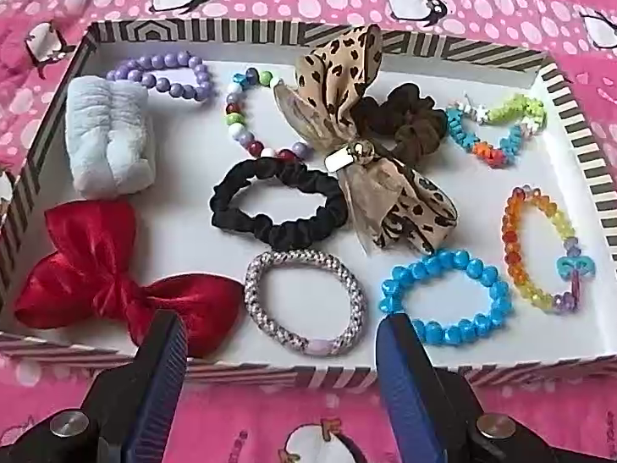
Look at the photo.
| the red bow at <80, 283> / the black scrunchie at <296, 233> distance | 10.9 centimeters |
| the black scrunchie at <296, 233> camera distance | 26.1 centimeters |
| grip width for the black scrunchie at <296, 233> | 6.7 centimeters |
